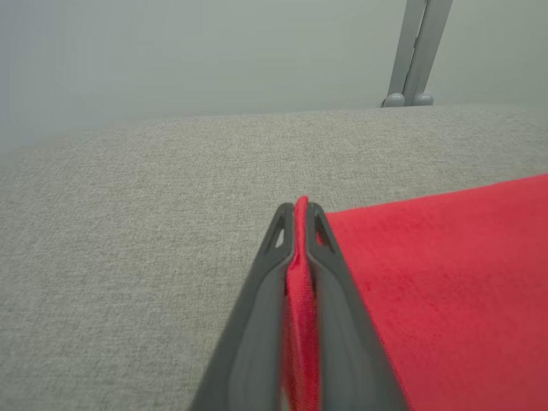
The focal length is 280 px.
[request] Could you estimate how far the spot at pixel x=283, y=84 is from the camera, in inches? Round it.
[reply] Estimated at 20 in.
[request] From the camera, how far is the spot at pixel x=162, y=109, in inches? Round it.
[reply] Around 21 in.
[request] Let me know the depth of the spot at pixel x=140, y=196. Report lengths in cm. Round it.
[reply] Maybe 19 cm.
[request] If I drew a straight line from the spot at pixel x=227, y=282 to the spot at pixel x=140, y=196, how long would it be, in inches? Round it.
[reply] Close to 4 in.
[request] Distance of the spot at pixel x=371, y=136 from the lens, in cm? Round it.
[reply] Around 21 cm.
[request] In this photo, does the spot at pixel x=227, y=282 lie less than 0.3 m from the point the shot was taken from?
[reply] Yes.
